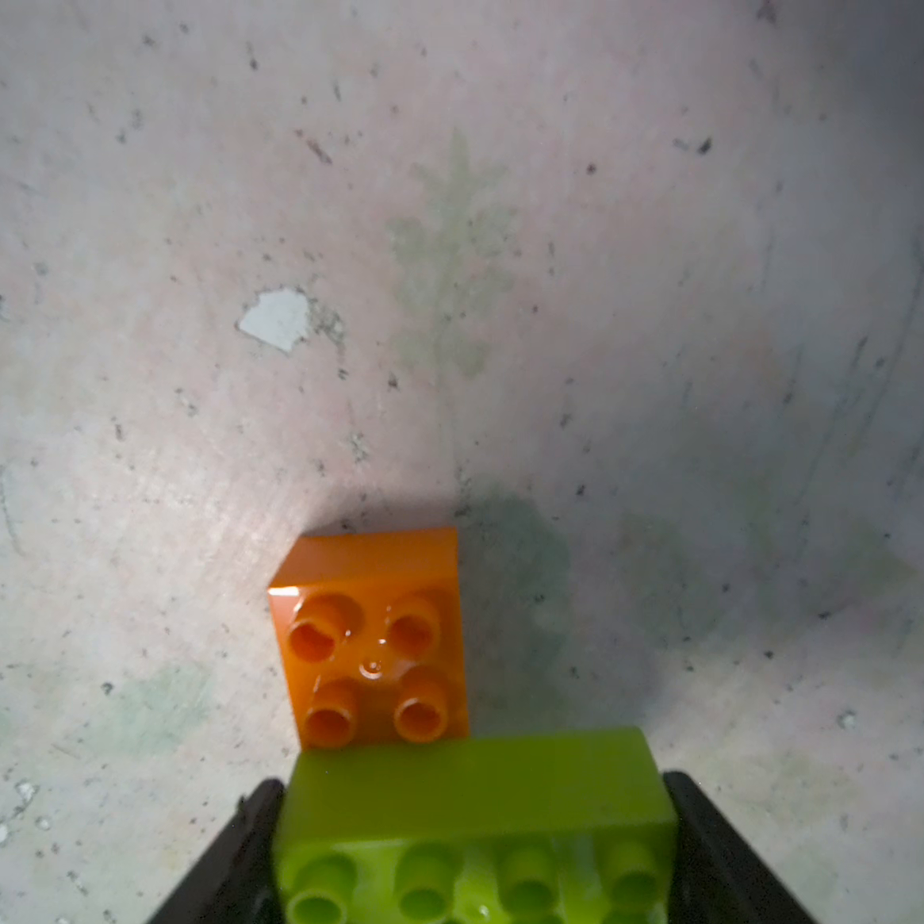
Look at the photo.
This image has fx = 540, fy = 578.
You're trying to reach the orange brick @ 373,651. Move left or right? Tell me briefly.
The orange brick @ 373,651 is positioned to the gripper's left.
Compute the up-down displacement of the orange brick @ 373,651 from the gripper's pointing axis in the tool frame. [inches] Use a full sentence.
In the tool frame, the up-or-down offset from the tool line to the orange brick @ 373,651 is 1.2 inches up.
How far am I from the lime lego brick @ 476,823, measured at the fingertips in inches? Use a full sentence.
The lime lego brick @ 476,823 lies roughly 0.9 inches from the fingertips.
